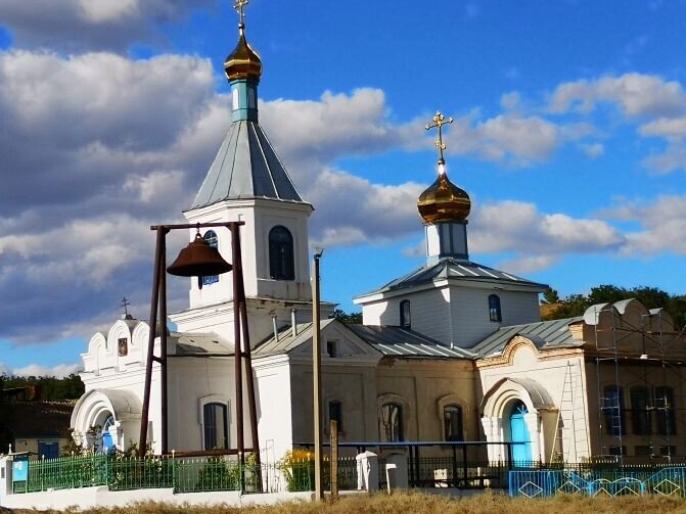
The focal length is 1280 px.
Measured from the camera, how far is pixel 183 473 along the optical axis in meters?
27.8

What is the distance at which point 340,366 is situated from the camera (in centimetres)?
3430

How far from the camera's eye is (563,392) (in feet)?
114

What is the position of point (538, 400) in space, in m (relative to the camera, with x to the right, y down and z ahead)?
(5.29, 3.88, 34.70)

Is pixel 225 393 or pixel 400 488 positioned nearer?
pixel 400 488

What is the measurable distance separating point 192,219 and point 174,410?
6.25 metres

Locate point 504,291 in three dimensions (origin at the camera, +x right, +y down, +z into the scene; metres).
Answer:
(5.10, 1.10, 40.43)

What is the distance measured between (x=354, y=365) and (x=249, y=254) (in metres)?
4.50

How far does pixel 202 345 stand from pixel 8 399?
55.6ft

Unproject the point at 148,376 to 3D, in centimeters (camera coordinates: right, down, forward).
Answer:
(-448, 276, 2992)

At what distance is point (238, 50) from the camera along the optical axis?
38.0 m

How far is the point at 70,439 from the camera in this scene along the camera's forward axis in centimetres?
3485

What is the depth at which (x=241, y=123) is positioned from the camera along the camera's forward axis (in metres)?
38.2

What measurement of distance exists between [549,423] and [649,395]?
3.66 m

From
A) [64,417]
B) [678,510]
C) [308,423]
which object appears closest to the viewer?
[678,510]

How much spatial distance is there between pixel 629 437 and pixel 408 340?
719 centimetres

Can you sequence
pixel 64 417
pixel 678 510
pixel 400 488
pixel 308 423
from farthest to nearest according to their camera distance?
pixel 64 417
pixel 308 423
pixel 400 488
pixel 678 510

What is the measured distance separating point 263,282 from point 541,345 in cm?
802

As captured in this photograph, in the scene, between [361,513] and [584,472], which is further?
[584,472]

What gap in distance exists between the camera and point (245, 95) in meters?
38.5

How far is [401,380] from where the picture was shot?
119ft

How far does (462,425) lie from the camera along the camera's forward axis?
36.9 m

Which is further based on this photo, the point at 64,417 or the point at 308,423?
the point at 64,417
